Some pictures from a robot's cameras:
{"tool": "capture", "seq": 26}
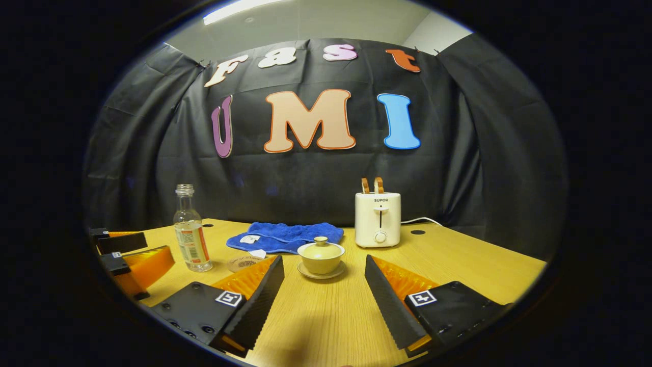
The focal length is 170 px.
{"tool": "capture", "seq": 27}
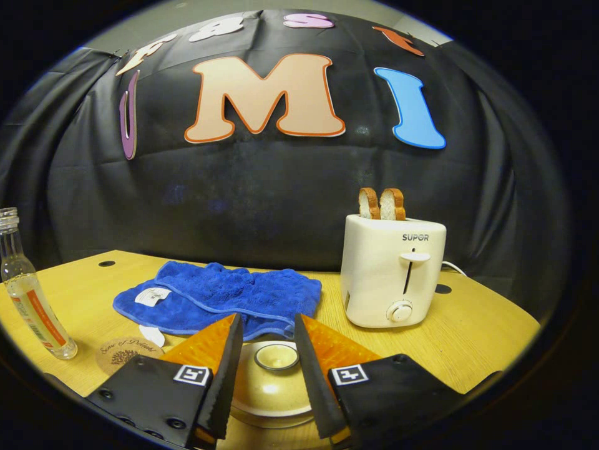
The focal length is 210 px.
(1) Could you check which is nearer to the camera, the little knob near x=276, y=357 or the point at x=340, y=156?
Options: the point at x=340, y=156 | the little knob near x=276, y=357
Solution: the little knob near x=276, y=357
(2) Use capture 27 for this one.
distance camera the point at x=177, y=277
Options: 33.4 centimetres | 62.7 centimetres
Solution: 33.4 centimetres
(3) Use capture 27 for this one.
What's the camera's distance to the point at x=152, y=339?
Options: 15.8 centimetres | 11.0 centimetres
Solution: 15.8 centimetres
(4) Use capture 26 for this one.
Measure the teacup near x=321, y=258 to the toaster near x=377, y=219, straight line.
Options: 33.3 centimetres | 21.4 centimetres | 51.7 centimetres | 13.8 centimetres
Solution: 21.4 centimetres
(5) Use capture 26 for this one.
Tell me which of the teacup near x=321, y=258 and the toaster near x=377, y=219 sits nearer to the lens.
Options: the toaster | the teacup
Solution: the teacup
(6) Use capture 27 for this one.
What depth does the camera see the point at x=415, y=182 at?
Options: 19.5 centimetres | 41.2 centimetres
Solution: 41.2 centimetres
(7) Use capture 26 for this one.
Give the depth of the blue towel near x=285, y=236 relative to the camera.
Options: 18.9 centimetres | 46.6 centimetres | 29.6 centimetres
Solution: 46.6 centimetres
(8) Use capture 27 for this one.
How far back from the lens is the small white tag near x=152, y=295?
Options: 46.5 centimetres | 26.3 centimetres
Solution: 26.3 centimetres
